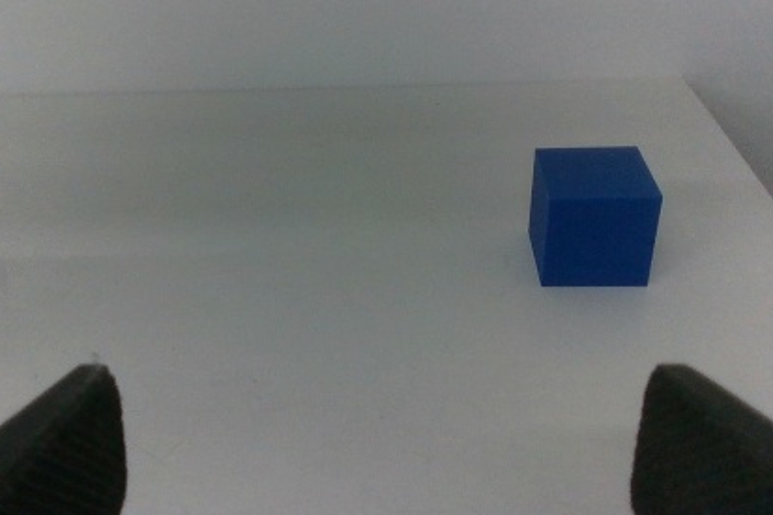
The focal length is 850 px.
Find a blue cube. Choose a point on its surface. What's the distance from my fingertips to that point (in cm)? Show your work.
Where the fingertips would meet: at (382, 428), depth ≈ 11.9 cm
Blue cube: at (594, 191), depth ≈ 39.0 cm
Ahead = object depth − fingertip depth = 39.0 − 11.9 = 27.1 cm
Right of the fingertips ≈ 11.2 cm
Down from the fingertips ≈ -3.6 cm
Total distance = √(ahead² + right² + down²) = √(27.1² + 11.2² + (-3.6)²) = 29.5 cm
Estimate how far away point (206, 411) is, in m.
0.359
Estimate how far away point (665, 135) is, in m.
0.558
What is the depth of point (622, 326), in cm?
39.1
